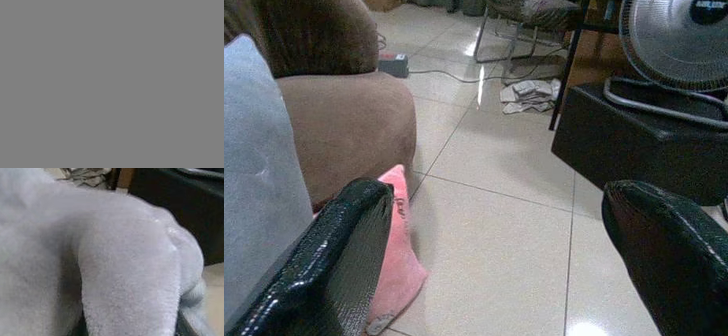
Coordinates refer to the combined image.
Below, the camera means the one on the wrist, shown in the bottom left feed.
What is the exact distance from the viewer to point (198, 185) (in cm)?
115.7

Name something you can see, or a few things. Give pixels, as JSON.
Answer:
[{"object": "grey fabric", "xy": [76, 277]}]

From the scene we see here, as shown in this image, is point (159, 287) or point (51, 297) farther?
point (51, 297)

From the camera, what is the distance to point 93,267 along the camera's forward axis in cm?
7.4

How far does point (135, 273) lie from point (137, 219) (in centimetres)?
1.9

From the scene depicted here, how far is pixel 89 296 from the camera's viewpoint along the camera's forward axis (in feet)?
0.229

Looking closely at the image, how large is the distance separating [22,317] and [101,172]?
5.186 ft

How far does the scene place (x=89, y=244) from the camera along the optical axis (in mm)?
80

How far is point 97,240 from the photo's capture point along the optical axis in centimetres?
8.0

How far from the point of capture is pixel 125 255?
0.240 feet

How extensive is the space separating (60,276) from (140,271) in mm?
41

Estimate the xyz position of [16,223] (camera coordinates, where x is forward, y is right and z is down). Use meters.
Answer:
(0.129, -0.037, -0.011)

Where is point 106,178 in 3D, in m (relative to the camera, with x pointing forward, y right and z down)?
(1.692, -0.032, -0.373)

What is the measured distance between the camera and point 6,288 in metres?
0.111

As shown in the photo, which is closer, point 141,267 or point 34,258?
point 141,267

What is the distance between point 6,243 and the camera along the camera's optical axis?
123 millimetres

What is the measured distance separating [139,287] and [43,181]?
4.10 inches

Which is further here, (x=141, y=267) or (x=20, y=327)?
(x=20, y=327)
